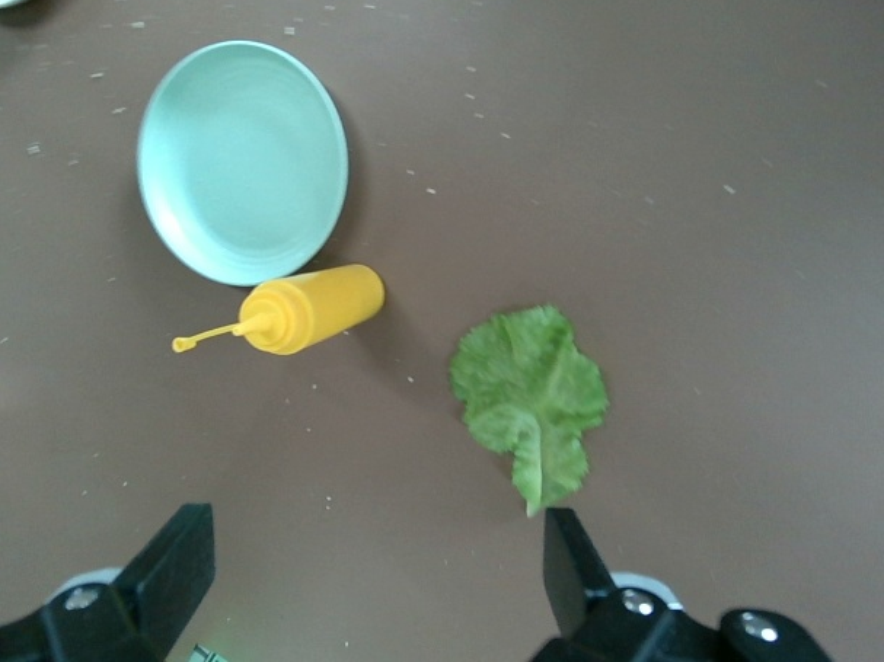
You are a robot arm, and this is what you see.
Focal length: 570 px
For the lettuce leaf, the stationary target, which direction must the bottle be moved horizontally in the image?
right
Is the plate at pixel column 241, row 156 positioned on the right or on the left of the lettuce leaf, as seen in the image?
left
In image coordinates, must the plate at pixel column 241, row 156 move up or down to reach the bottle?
down
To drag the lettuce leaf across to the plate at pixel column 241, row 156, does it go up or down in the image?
up
